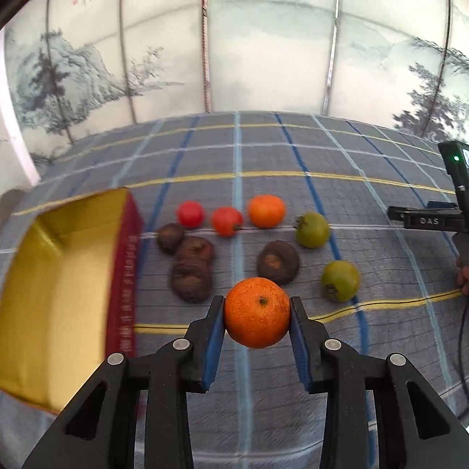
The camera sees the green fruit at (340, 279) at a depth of 17 centimetres.
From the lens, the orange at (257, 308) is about 10 centimetres away.
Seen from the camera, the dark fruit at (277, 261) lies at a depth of 19 centimetres.
